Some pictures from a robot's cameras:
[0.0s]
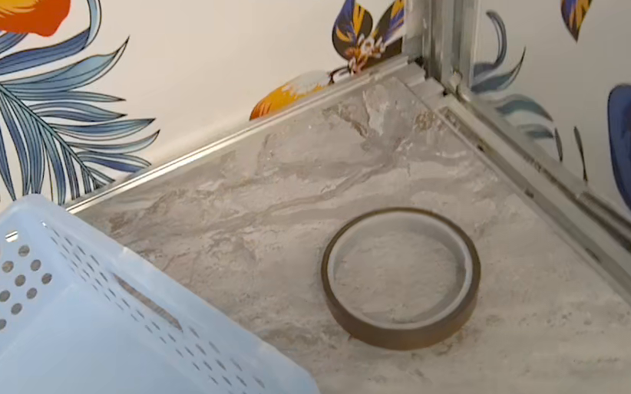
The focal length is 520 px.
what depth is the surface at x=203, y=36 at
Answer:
around 454 millimetres
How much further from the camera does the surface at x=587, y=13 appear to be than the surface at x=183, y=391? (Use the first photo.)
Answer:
around 77 millimetres
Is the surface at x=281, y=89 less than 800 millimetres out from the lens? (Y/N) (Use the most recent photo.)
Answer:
Y
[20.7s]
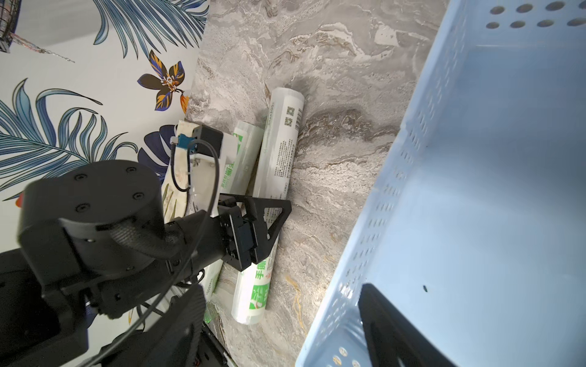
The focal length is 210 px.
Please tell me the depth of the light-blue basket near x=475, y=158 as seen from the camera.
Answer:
around 186 millimetres
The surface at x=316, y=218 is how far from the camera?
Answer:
around 273 millimetres
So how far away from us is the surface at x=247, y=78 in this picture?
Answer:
around 396 millimetres
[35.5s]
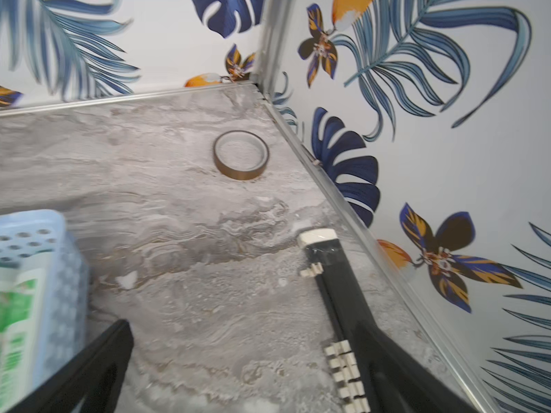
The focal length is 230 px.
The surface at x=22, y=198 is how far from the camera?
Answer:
around 254 millimetres
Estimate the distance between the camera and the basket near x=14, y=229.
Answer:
around 167 millimetres
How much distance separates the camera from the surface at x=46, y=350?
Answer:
around 149 millimetres
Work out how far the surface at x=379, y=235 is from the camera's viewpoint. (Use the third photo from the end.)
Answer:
around 368 millimetres
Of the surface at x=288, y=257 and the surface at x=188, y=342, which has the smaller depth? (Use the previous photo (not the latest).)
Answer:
the surface at x=188, y=342
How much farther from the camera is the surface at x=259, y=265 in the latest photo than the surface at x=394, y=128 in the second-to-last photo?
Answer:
65 millimetres
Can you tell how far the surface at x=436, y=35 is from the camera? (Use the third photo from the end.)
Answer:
around 499 millimetres
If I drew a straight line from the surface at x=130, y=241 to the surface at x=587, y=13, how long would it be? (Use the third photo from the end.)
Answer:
around 347 millimetres
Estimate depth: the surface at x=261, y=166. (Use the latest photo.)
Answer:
around 371 millimetres
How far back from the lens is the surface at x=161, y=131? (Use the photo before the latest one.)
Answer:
around 582 millimetres
